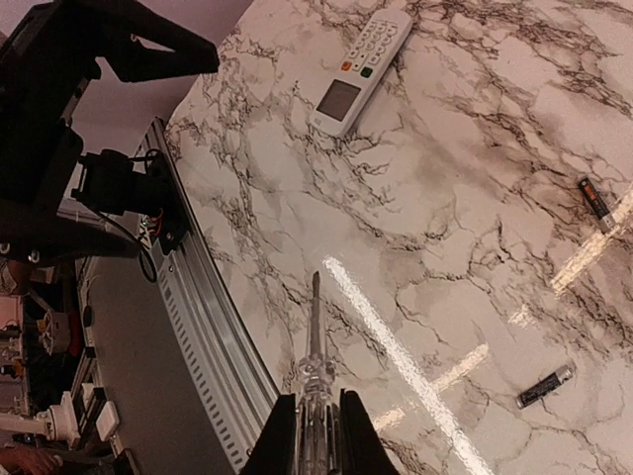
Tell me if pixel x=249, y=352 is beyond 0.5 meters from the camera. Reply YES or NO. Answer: NO
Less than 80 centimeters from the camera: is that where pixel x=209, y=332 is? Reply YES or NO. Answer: YES
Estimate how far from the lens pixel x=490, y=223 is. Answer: ~22.0 centimeters
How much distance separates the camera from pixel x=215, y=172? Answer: ~43.9 centimeters
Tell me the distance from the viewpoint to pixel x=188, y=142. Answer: ~50.5 centimeters
